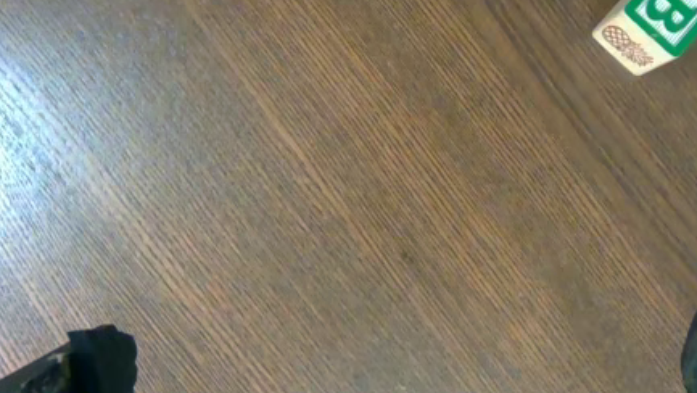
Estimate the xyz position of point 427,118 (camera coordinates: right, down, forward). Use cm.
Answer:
(3.5, -3.5, 22.9)

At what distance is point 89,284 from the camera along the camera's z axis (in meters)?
0.233

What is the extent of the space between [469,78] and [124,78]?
15.1 centimetres

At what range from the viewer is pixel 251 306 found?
0.754 ft

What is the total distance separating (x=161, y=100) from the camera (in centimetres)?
23.3

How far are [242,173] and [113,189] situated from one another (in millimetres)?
55

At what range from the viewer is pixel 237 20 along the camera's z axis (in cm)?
23.3

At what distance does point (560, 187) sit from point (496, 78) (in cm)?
5.7

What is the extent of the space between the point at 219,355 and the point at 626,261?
0.182 metres

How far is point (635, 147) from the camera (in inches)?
8.87

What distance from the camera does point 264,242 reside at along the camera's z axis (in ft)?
0.755

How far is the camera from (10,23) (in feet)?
0.775

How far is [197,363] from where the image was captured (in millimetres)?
230

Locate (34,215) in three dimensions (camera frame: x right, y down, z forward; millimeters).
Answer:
(-133, 7, 234)

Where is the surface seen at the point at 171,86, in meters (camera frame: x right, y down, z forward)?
(-0.077, -0.048, 0.233)

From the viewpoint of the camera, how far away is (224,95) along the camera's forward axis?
0.232 metres

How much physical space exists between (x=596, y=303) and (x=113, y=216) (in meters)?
0.213

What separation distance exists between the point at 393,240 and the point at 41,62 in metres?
0.172
